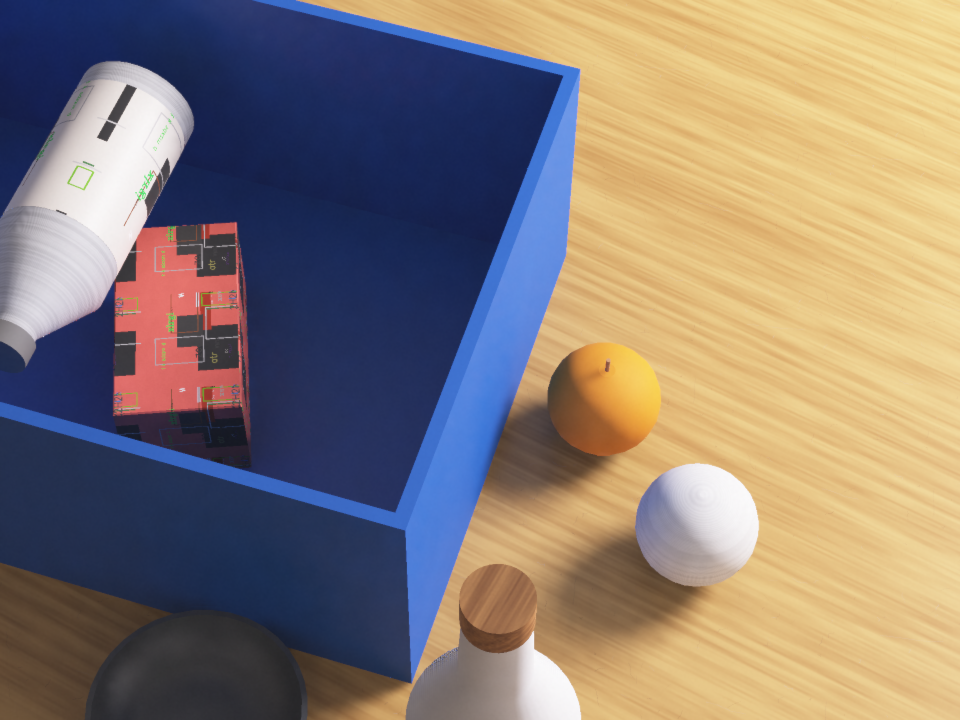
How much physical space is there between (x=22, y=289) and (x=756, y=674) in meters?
0.443

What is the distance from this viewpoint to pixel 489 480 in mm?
1154

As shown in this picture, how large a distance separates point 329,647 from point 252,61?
0.343 meters

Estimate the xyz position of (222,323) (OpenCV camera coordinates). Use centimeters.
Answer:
(-14.4, -2.0, 112.8)

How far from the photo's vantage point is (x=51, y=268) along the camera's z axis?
3.524 feet

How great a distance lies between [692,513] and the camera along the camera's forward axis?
106.9cm

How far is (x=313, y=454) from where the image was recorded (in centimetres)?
115.9

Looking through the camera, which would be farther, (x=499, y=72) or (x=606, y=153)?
(x=606, y=153)

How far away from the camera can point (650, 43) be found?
1.340m

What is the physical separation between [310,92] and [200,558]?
297 millimetres

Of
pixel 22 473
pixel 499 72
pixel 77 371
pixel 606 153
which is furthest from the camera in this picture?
pixel 606 153

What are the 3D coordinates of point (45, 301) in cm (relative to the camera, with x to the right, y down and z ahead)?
(-23.1, -3.1, 107.5)

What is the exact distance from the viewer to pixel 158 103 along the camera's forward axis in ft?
3.741

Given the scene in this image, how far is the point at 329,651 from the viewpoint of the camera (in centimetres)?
108.2

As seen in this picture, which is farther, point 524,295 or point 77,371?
point 77,371

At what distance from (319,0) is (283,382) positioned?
30.8 centimetres

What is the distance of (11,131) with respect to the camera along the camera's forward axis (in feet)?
4.228
